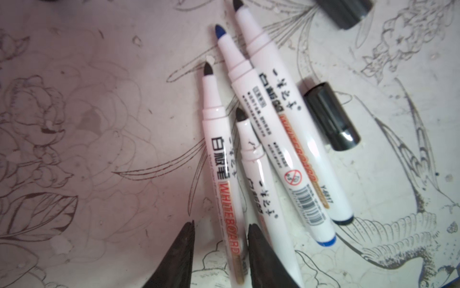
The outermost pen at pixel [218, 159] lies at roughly 8.3 centimetres from the camera.
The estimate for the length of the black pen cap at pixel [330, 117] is 3.7 centimetres.
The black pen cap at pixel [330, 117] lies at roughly 8.4 centimetres from the camera.
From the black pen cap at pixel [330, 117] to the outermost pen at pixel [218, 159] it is 6.2 centimetres.
